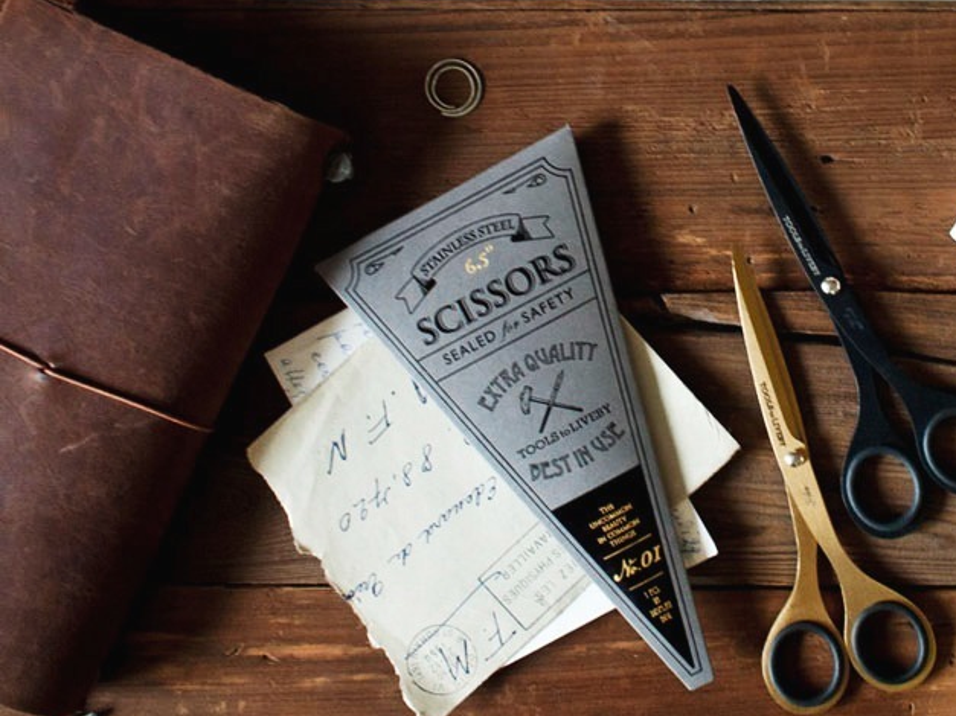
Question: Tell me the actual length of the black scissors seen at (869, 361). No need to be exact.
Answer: 159 millimeters

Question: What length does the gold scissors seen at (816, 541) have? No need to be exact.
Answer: 156 millimeters

